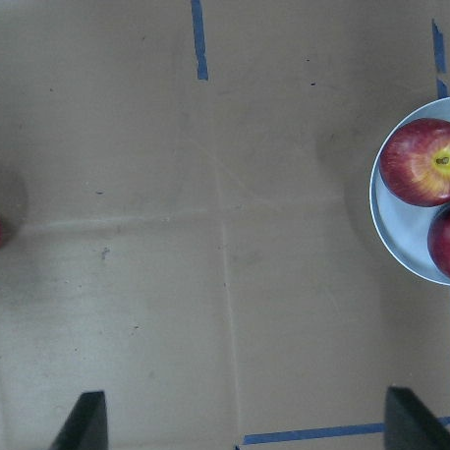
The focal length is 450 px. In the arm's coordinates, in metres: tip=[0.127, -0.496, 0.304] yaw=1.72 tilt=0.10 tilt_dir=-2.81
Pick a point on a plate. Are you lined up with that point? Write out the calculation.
Plate: at (402, 223)
Going straight down, the gripper lands at: (228, 293)
Error right in the image ≈ 0.171 m
Error up in the image ≈ 0.067 m
Image right, in the arm's axes = (cos(yaw), sin(yaw)) = (cos(1.72), sin(1.72)) = (-0.149, 0.989)
Image up, in the arm's axes = (-sin(yaw), cos(yaw)) = (-0.989, -0.149)
Move = error right · image right + error up · image up = 0.171 · (-0.149, 0.989) + 0.067 · (-0.989, -0.149) = (-0.092, 0.159) m
New position = tip + move = (0.127, -0.496) + (-0.092, 0.159) = (0.035, -0.337) m
Length of the move = √((-0.092)² + 0.159²) = 0.184 m
Lined up (within 0.02 m)? 0.184 ≥ 0.02, so no
